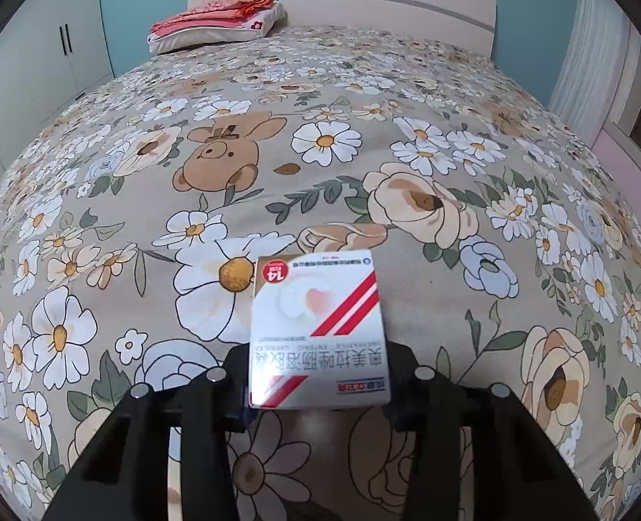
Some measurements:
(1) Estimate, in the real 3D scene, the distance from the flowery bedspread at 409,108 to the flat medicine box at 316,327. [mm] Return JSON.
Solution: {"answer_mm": 349}
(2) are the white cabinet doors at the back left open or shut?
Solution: the cabinet doors are shut.
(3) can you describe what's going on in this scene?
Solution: a black gripper is holding a small white and red box over a bed with a floral cover. at the far end of the bed there's a pillow with pinkish-red fabric on top, next to a pale headboard. white cabinets and a blue wall are in the background, with a light curtain on the right.
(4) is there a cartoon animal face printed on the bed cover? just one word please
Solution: yes
